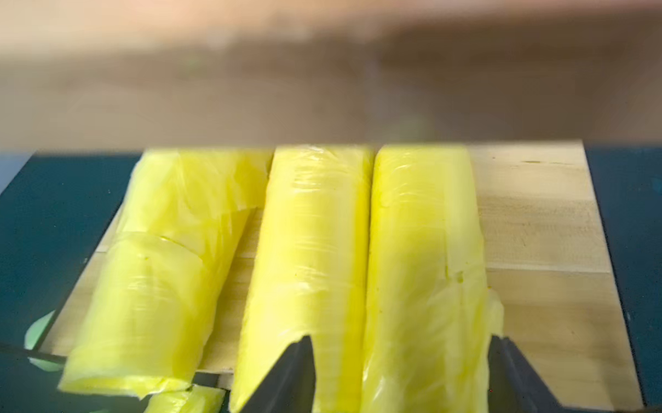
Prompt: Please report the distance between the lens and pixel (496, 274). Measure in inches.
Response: 7.0 inches

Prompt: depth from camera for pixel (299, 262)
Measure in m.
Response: 0.157 metres

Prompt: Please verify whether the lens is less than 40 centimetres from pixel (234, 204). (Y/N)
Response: Y

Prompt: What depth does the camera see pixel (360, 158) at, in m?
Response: 0.182 metres

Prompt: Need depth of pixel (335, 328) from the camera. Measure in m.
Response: 0.145 metres

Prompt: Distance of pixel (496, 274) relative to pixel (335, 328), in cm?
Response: 8.7 centimetres

